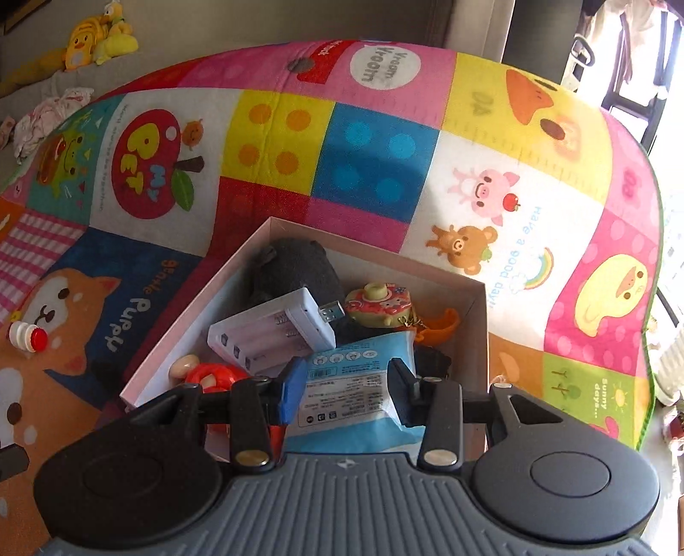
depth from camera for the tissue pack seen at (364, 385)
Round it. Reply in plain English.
Looks like 17 centimetres.
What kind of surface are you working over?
A colourful mat with cartoon prints
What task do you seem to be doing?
Picking or placing items in a box
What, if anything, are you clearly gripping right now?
Nothing clearly; the jaws are open over a blue and white packet
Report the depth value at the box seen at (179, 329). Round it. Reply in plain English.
Approximately 18 centimetres.
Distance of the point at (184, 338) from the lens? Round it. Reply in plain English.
Around 18 centimetres.
